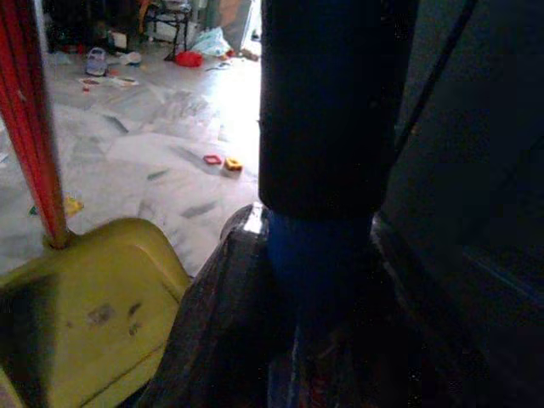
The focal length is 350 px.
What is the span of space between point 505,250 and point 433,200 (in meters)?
0.095

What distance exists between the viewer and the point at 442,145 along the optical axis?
41.6 cm

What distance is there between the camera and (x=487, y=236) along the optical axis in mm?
407

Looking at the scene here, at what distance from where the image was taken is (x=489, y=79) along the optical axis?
0.365 metres

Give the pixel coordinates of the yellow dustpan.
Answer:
(86, 314)

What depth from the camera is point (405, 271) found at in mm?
64

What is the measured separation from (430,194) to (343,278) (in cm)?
42.0

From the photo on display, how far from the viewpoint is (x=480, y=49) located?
0.363 m

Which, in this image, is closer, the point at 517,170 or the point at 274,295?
the point at 274,295

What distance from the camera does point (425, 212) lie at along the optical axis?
0.453 metres

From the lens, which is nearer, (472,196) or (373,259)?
(373,259)

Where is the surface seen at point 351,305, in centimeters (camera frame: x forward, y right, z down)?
(6.9, 1.6, 2.1)

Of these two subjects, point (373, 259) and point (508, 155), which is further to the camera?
point (508, 155)

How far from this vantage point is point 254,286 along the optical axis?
6.1 centimetres

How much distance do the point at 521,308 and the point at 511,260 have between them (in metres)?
0.059

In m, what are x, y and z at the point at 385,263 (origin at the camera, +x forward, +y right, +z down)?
(0.065, 0.022, 0.012)

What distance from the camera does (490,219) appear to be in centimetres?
40.0
